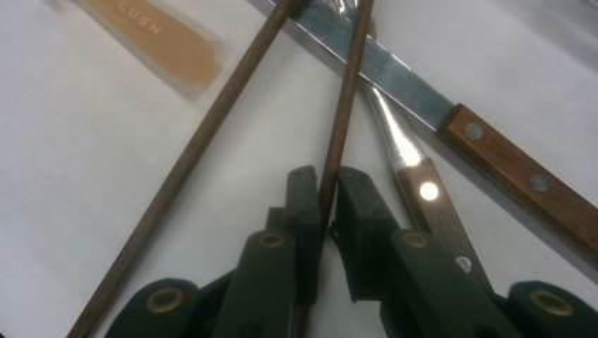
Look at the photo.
(1) Report the depth value at the point at (549, 224).
Solution: 10 centimetres.
(2) Does the knife at (415, 92) fall at a range of less than 8 centimetres from the camera? Return a boolean.
Solution: False
(3) How far apart are the knife at (415, 92) and the point at (351, 141) in real space, point to point?
Solution: 3 centimetres.
